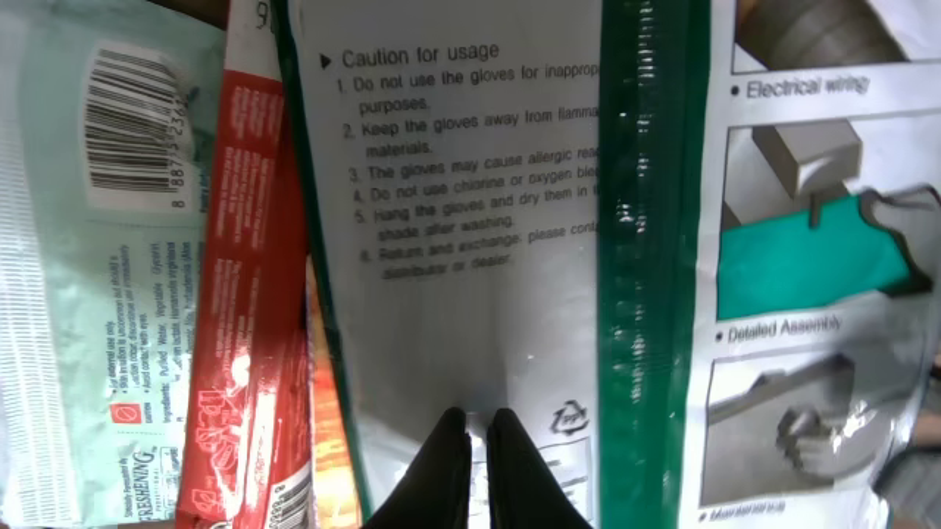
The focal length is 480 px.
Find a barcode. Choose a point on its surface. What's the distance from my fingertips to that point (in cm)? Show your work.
Where the fingertips would meet: pixel (469, 434), depth: about 9.5 cm
Barcode: pixel (138, 166), depth: about 8.2 cm
Forward = object depth - fingertip depth = 8.2 - 9.5 = -1.3 cm
Right of the fingertips: about -5.7 cm
Down from the fingertips: about -5.1 cm
Total distance = sqrt(forward^2 + right^2 + down^2) = sqrt((-1.3)^2 + (-5.7)^2 + (-5.1)^2) = 7.8 cm
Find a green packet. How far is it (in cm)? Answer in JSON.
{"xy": [109, 63], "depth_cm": 7.9}
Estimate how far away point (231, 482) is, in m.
0.102
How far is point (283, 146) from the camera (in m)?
0.086
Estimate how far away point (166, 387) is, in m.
0.096
